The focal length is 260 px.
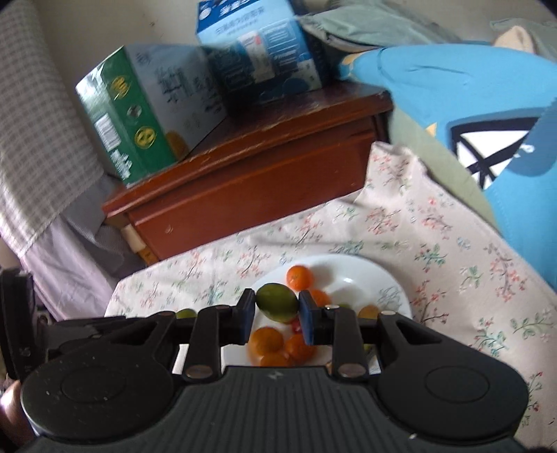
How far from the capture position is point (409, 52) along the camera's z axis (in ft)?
0.67

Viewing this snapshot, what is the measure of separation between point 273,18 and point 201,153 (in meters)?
0.33

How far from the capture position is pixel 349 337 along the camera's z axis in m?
0.07

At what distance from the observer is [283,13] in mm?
369

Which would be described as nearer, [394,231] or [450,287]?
[450,287]

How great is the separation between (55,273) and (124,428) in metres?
0.72

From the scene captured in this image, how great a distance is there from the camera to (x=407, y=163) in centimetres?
29.9

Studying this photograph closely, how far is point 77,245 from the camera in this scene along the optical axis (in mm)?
497

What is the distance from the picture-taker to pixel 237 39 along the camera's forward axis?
435 millimetres

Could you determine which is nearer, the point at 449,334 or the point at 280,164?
the point at 449,334

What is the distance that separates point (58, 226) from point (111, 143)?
1.083 feet

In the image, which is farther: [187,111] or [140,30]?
[140,30]

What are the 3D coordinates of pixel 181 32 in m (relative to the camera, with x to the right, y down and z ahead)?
(-0.261, -0.561, 0.526)

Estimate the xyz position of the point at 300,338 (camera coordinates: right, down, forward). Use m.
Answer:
(0.025, 0.099, 0.233)

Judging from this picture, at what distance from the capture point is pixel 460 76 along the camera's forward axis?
0.14 meters

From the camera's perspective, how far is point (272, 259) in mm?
369

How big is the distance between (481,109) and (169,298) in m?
0.47

